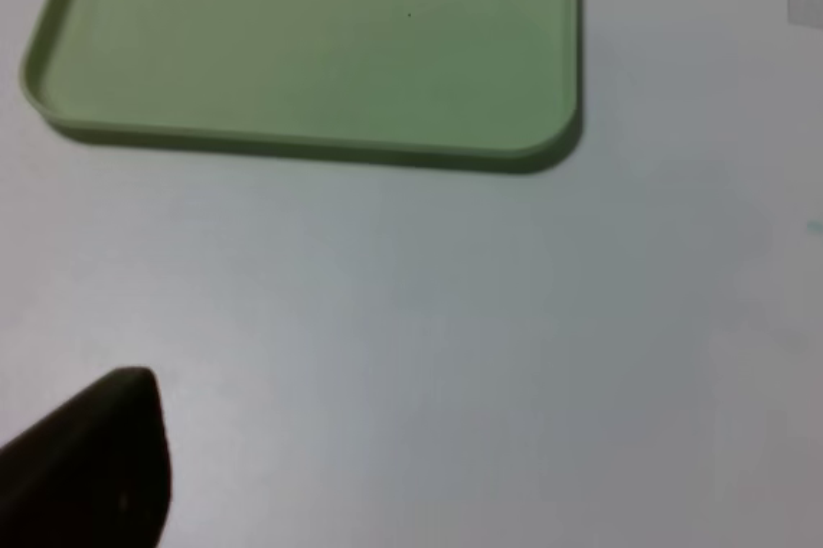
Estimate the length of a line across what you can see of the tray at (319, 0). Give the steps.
Real size: about 27.1 cm
Edge pixels: (41, 14), (581, 14)
Size in the image = 581 - 41 = 540 px
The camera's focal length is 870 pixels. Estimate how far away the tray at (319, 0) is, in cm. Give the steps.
Distance from the camera = focal length * real size / size in the image = 870 * 27.1 / 540 = 43.7 cm
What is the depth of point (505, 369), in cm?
36.6
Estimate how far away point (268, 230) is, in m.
0.40
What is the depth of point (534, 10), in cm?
45.8
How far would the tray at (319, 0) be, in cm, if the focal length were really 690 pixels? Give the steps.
Distance from the camera = focal length * real size / size in the image = 690 * 27.1 / 540 = 34.6 cm
